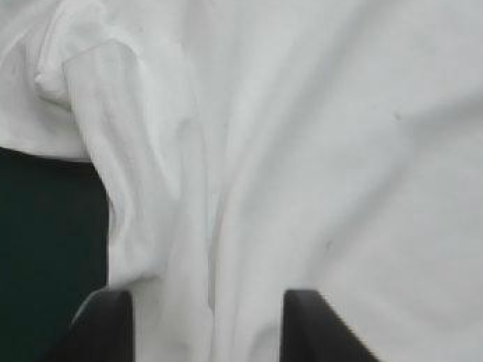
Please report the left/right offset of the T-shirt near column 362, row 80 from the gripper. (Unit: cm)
8.4cm to the right
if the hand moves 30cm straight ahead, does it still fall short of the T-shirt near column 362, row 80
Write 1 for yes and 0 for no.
0
